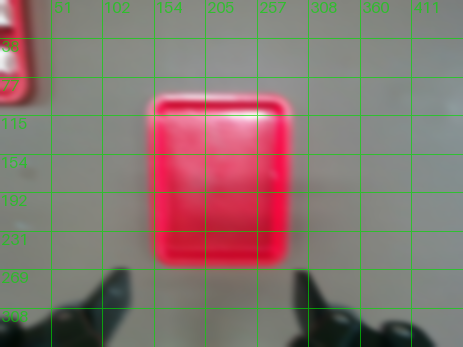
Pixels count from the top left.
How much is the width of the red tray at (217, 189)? 10.5 in
